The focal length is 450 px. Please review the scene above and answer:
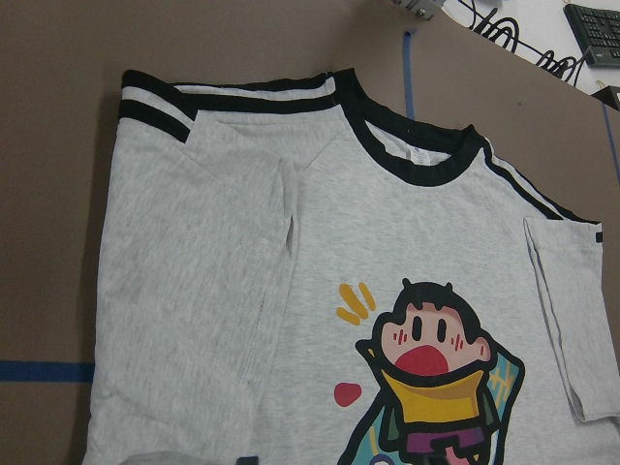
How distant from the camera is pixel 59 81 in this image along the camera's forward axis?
0.921ft

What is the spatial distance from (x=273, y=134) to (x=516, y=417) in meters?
0.324

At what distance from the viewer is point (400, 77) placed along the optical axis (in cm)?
45.1

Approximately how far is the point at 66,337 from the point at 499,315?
0.359 meters

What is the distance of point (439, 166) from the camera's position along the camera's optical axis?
43.7 cm

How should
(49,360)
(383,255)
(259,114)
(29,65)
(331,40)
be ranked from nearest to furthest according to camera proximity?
(49,360) → (29,65) → (259,114) → (383,255) → (331,40)

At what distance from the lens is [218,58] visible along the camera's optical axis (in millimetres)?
347

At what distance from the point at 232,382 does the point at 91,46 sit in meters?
0.238

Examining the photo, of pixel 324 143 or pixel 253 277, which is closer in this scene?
pixel 253 277

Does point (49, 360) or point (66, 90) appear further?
point (66, 90)

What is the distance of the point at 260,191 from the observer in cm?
32.9

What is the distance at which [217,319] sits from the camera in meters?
0.287

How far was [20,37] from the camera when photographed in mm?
276

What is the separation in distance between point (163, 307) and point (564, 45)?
963mm

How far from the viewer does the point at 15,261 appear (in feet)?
0.795

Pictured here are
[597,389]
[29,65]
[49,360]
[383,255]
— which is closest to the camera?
[49,360]

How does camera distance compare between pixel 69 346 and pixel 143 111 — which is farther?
pixel 143 111

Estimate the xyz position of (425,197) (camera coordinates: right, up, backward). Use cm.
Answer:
(10.7, 3.5, -41.7)

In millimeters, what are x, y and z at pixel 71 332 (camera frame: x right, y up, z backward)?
(-131, -54, -246)

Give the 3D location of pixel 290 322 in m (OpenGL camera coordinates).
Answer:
(-0.014, -0.060, -0.312)

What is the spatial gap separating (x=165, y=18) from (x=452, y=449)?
39.6 cm

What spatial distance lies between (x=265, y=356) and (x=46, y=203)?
0.529 ft

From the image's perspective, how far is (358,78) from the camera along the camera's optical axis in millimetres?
421
